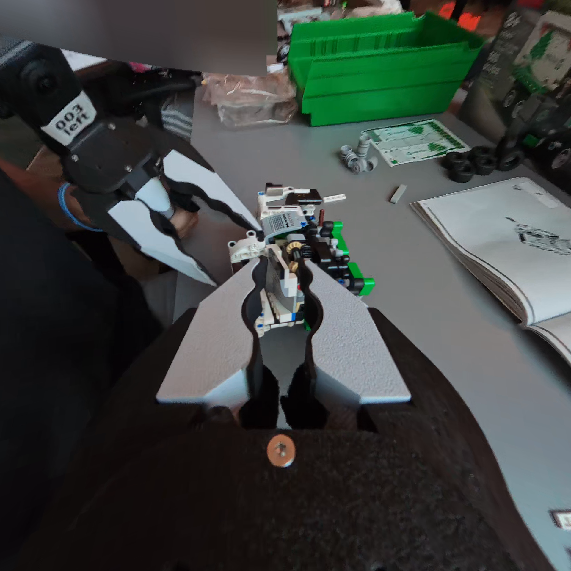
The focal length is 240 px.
[request] Who's farther from the camera here, the small grey beam seen at (398, 193) or the open instruction booklet seen at (500, 244)?
1: the open instruction booklet 2: the small grey beam
[reply] 2
[request] camera to point (514, 331) distance pls
1: 126 millimeters 2: 231 millimeters
[reply] 2
[request] From where this photo was taken, how far away is point (79, 549)?
1: 68 millimeters 2: 38 millimeters 3: 121 millimeters 4: 215 millimeters
[reply] 2
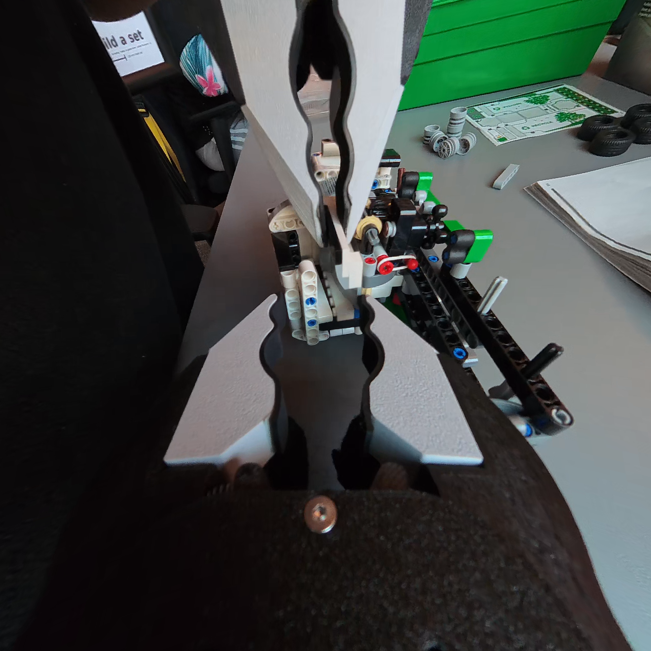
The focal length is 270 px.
[request] Who's farther from the camera here, point (17, 617) or point (178, 212)?
1: point (178, 212) 2: point (17, 617)
[reply] 1
[request] camera to point (637, 160) distance pls
1: 378 millimeters 2: 255 millimeters 3: 172 millimeters
[reply] 2
[request] From where this photo was taken, how far away is point (21, 379)?
1: 71 millimeters 2: 107 millimeters
[reply] 2
